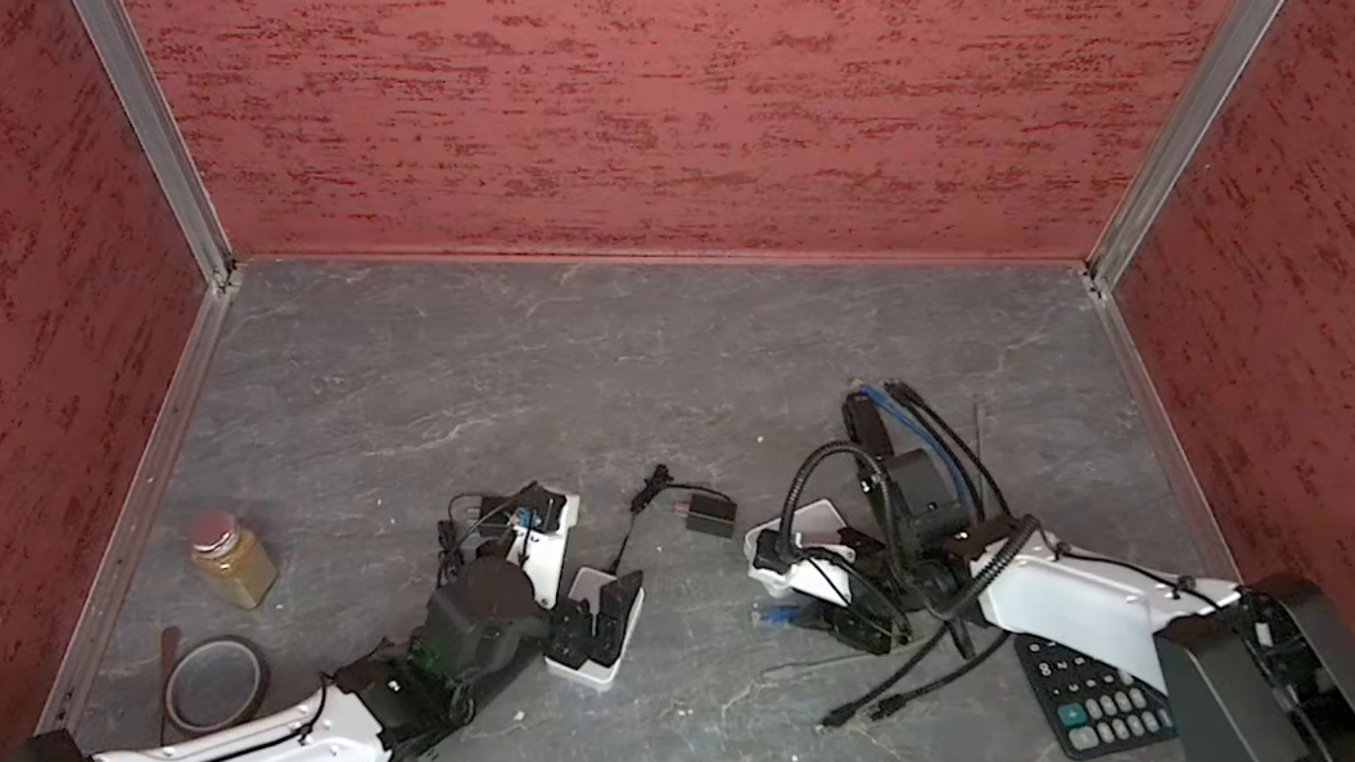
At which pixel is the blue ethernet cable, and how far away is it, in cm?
(872, 392), 109.8 cm
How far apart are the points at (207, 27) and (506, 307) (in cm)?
46.2
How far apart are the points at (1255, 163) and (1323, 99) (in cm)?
10.6
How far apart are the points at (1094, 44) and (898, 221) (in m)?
0.302
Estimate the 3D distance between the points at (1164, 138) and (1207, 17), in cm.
14.4
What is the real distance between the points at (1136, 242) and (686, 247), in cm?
59.0
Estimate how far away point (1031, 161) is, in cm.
115.8
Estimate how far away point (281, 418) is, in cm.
107.4
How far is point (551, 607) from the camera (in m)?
0.747
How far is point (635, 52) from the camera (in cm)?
102.1
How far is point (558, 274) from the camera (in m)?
1.232
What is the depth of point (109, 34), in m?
0.986
